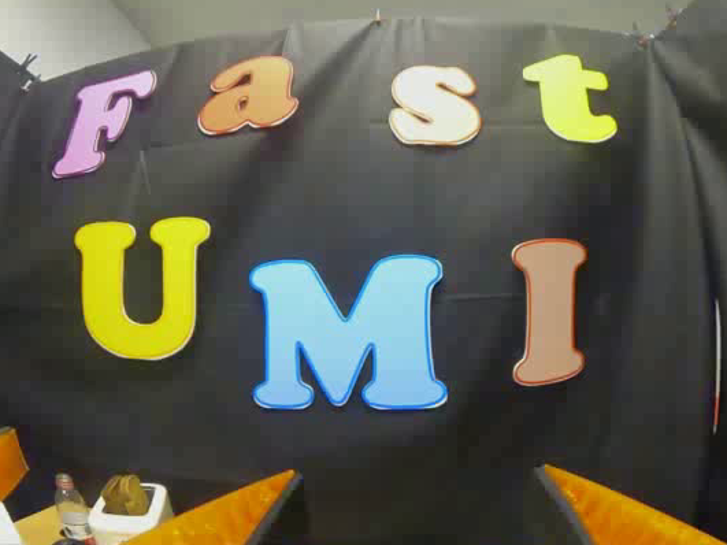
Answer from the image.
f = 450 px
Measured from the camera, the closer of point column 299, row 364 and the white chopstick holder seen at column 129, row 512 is the white chopstick holder seen at column 129, row 512.
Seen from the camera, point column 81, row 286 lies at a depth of 0.813 m.
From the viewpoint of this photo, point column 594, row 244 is 0.793 m away.
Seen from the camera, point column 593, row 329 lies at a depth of 0.758 m.
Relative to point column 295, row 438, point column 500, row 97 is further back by 0.143 m.
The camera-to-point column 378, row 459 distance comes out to 0.741 m.
